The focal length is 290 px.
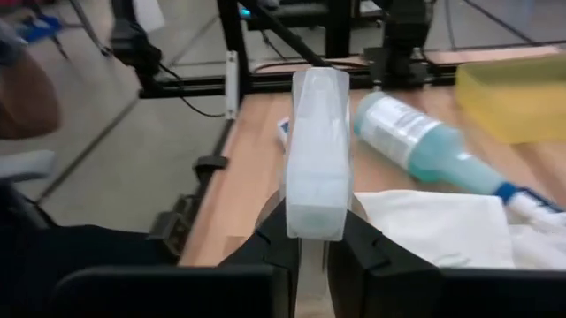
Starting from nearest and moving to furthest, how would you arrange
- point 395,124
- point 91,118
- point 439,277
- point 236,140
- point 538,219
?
point 439,277
point 538,219
point 395,124
point 236,140
point 91,118

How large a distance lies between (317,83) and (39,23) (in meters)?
4.29

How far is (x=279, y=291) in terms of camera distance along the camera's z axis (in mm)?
45

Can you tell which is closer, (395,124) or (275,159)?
(395,124)

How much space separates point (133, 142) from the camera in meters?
2.04

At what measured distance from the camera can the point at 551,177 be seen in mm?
419

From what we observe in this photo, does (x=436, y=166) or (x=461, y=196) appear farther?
(x=436, y=166)

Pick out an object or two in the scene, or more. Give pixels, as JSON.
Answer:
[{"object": "small clear plastic bottle", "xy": [316, 155]}]

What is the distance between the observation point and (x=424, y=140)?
0.40 metres

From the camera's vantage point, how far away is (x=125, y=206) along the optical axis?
1581mm

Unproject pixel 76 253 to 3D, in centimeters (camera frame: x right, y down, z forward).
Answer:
(-46.1, 20.8, 63.4)

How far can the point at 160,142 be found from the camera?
200.7 centimetres

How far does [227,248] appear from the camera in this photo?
38.2cm

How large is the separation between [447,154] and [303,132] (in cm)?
37.6

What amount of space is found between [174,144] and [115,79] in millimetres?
1550

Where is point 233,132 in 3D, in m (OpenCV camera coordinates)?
(-0.101, -0.057, 0.586)

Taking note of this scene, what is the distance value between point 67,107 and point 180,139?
138.0cm

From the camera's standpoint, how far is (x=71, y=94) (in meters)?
2.78
